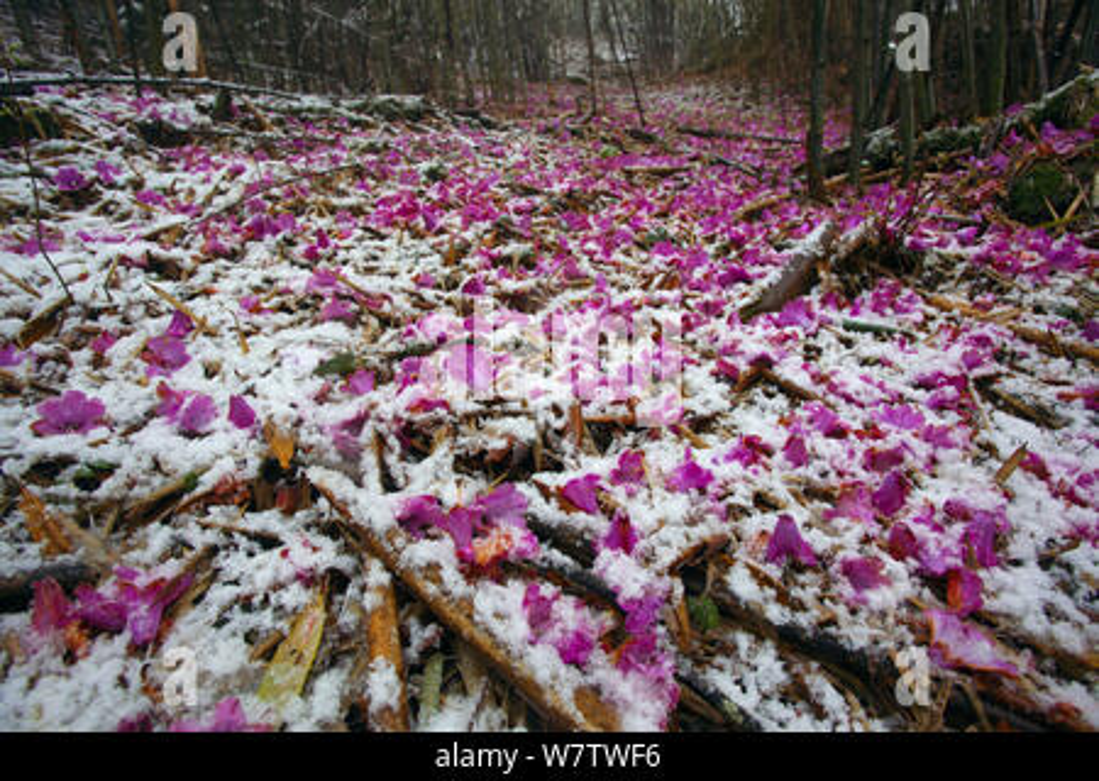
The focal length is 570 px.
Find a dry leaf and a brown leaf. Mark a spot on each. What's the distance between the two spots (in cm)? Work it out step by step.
Dry leaf: at (296, 655), depth ~ 39.1 cm
Brown leaf: at (42, 525), depth ~ 45.6 cm
Gap across the image ~ 24.4 cm
Depth gap = 45.6 - 39.1 = 6.5 cm
Distance = sqrt(gap across the image**2 + depth gap**2) = sqrt(24.4**2 + 6.5**2) = 25.3 cm
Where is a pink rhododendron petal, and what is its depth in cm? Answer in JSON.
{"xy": [965, 647], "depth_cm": 38.5}
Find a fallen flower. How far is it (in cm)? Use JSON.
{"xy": [130, 604], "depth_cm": 40.2}
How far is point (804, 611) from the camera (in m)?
0.425
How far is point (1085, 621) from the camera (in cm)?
40.5
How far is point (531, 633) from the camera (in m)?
0.402
